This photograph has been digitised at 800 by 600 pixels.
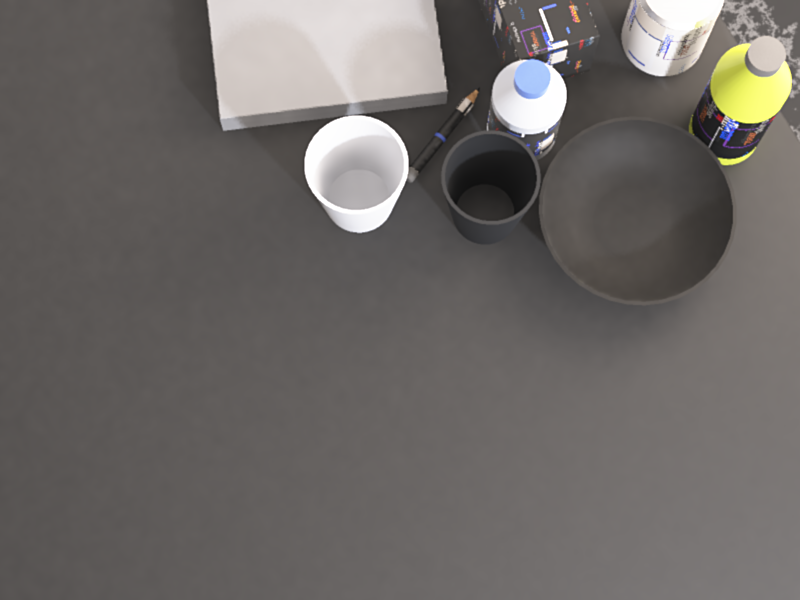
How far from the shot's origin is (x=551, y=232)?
1.414 metres

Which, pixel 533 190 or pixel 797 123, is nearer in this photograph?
pixel 533 190

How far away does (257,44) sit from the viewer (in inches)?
57.19

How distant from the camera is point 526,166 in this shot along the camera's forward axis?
1374 mm

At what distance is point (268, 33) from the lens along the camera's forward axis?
1455 mm

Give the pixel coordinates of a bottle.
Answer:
(742, 99)

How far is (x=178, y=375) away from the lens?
1.409 m

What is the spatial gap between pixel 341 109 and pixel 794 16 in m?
1.088

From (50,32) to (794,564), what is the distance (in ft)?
2.635

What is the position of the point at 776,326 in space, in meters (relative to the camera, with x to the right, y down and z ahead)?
(0.326, 0.023, 1.421)

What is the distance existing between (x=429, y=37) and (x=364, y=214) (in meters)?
0.199

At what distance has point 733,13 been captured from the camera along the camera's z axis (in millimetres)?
2323

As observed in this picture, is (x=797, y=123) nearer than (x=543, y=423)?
No

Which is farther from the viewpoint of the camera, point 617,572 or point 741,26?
point 741,26

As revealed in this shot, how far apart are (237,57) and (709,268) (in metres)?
0.451

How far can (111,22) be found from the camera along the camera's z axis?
1.491m

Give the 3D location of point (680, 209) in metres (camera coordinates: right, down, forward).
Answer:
(0.246, -0.079, 1.442)

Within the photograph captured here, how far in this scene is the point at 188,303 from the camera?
1.425 metres
